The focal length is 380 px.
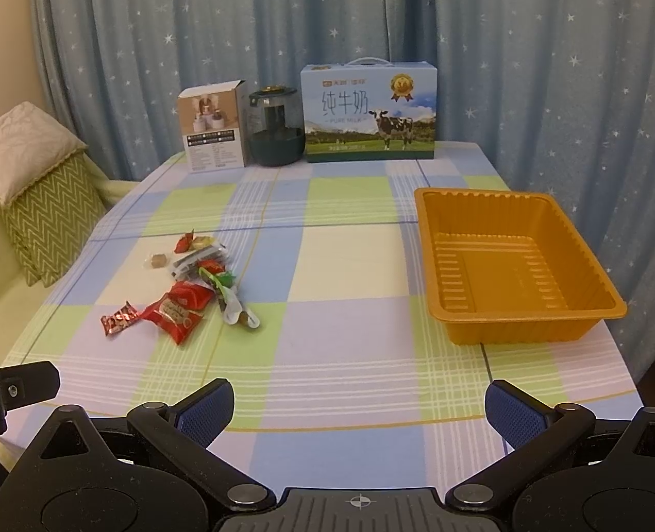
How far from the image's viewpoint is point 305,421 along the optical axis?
33.0cm

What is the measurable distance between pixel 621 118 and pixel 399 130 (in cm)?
61.9

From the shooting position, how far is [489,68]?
0.81m

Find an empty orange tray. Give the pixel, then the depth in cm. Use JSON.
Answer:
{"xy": [521, 318], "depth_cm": 32.0}

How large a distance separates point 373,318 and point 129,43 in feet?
4.47

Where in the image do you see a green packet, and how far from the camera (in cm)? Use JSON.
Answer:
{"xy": [230, 295], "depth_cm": 44.0}

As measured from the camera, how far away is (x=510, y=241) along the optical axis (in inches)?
20.78

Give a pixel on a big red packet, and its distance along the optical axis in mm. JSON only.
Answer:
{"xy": [181, 309], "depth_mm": 428}

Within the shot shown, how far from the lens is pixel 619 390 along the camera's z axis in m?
0.30

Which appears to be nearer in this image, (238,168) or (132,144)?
(238,168)

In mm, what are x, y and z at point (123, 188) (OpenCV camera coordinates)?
(-787, -304, 1324)

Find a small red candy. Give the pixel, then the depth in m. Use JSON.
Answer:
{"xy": [120, 318], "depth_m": 0.443}

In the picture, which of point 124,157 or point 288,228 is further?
point 124,157

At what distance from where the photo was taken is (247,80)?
1041 mm

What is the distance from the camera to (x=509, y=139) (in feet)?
2.89

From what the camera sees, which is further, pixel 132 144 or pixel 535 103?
pixel 132 144

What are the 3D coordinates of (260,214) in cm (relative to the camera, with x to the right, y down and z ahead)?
(-11.3, -8.7, 64.3)

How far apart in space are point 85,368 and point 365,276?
376 mm

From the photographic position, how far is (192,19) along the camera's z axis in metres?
0.97

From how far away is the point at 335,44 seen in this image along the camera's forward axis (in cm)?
94.7

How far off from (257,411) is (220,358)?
0.273 ft
